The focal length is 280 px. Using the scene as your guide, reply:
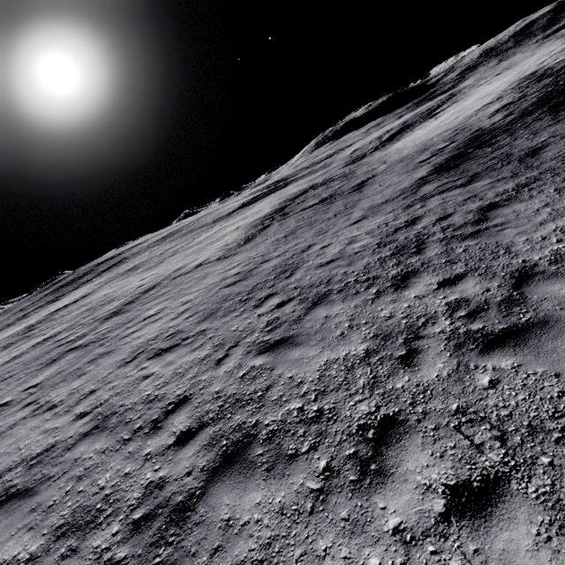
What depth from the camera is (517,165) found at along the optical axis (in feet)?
34.2

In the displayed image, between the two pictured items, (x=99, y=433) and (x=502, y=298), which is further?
(x=99, y=433)

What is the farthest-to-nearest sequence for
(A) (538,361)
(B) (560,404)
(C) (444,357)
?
(C) (444,357) > (A) (538,361) > (B) (560,404)

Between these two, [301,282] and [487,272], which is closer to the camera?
[487,272]

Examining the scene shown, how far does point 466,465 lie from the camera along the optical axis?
114 inches

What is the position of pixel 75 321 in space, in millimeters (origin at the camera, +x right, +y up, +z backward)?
(-15068, -2859, -20562)

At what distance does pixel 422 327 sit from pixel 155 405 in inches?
221

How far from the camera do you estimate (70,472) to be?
530 centimetres

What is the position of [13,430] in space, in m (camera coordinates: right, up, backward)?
(-7.62, -4.19, -8.01)

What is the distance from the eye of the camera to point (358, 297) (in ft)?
22.0

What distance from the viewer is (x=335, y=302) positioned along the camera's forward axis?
691cm

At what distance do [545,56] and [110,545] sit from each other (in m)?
41.8

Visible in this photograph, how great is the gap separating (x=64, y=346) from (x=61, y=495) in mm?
12408

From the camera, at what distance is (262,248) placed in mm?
15141

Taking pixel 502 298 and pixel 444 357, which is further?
pixel 502 298

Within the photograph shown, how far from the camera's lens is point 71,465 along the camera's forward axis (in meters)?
5.46

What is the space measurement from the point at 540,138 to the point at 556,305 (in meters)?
11.6

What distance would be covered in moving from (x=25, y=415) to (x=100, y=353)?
110 inches

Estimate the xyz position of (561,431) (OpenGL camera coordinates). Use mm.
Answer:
(2807, -1494, -2838)

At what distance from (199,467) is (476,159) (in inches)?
625

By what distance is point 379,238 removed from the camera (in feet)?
31.4

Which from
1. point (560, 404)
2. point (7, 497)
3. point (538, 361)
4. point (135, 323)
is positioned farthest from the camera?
point (135, 323)

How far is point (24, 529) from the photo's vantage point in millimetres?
4539
